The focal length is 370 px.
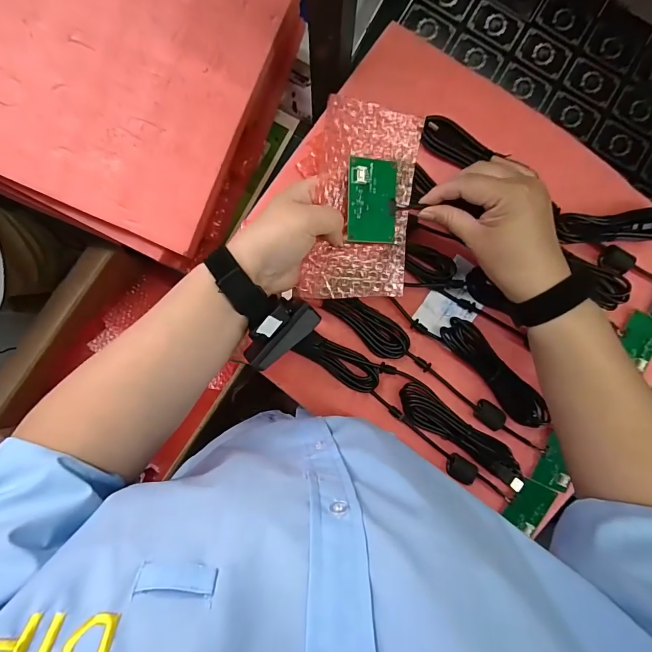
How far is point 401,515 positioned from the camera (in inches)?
8.72

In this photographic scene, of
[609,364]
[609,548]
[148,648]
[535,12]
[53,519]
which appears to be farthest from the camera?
[535,12]

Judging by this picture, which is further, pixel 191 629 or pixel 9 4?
pixel 9 4

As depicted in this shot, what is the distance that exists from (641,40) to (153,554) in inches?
36.98

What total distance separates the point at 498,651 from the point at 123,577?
173mm

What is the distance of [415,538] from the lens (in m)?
0.208

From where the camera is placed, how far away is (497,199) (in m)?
0.288

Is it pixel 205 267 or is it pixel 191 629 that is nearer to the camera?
pixel 191 629

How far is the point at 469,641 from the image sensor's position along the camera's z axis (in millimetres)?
170

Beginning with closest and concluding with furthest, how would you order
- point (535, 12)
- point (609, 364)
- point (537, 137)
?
point (609, 364) < point (537, 137) < point (535, 12)

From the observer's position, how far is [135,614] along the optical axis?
0.159m

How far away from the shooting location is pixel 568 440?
12.97 inches

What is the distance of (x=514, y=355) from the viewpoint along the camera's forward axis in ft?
1.386

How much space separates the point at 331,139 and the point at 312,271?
0.108 metres

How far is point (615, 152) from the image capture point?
24.01 inches

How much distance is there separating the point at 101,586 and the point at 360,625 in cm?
11.9

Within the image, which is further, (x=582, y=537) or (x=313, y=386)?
(x=313, y=386)

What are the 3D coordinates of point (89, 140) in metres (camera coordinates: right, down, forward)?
(-0.301, -0.237, 0.476)

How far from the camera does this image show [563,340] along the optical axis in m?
0.298

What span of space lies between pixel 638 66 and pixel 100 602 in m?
0.934

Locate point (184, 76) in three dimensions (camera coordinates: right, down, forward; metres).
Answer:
(-0.180, -0.316, 0.473)

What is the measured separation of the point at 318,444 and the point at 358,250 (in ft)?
0.573

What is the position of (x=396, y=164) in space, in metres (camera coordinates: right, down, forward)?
(0.062, -0.143, 0.331)
